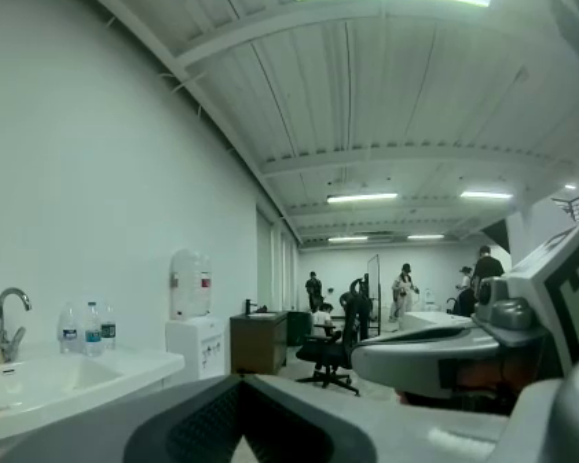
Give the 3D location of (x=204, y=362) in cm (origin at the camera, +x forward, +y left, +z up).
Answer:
(103.0, 49.8, -79.9)

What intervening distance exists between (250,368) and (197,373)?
40.07 inches

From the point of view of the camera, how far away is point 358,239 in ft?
17.145

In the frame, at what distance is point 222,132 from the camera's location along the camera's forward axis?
7.797ft

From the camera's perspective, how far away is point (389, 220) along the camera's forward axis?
5189mm

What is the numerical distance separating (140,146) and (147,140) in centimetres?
9.1

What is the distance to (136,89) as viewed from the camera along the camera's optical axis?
1086 mm

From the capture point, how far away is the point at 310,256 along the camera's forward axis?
17.119ft

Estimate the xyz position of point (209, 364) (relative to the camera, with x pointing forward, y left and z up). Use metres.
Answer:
(1.072, 0.480, -0.847)

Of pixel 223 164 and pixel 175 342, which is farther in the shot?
pixel 223 164

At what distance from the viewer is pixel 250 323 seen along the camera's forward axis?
75.47 inches

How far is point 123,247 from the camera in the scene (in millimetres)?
882

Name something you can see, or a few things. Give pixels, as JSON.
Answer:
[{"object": "basin", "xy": [3, 392]}]

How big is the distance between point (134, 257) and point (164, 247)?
269 millimetres

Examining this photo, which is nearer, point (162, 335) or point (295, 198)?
point (162, 335)

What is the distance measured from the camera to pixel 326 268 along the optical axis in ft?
16.896

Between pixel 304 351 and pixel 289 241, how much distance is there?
3.253m

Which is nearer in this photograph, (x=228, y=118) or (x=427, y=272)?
(x=228, y=118)
